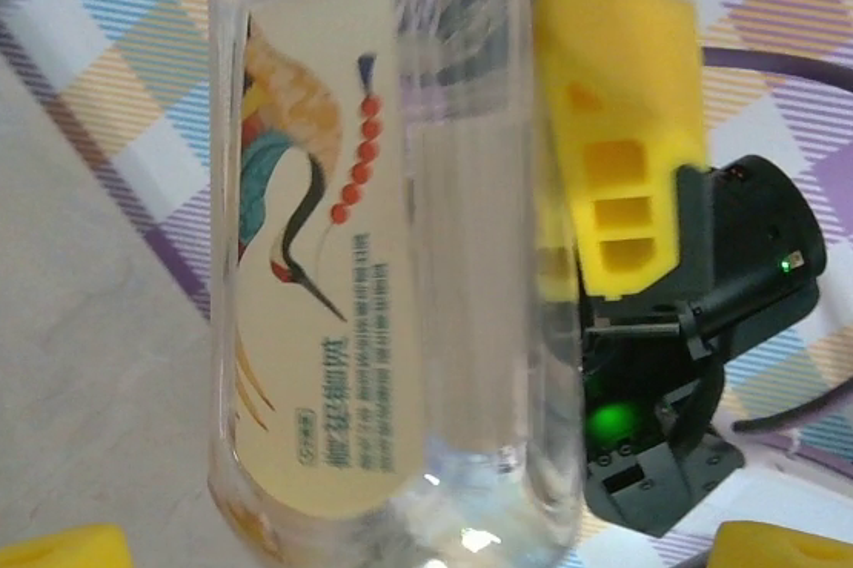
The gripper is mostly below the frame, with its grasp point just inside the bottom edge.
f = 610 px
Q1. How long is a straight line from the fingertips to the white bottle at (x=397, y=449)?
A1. 22 millimetres

